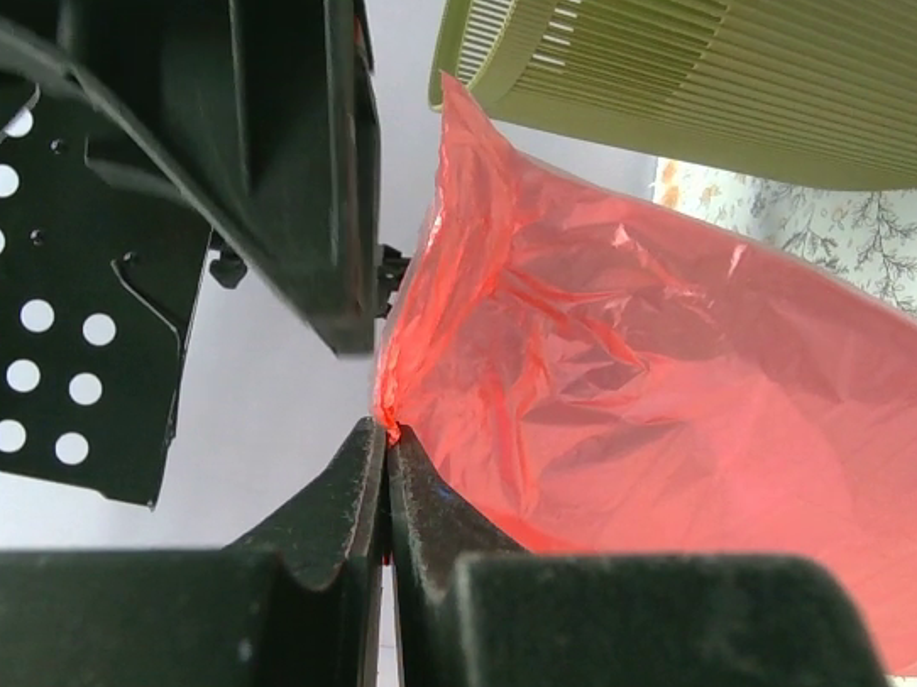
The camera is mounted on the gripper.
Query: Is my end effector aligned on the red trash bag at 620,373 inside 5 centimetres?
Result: no
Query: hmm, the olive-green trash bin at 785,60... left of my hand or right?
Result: right
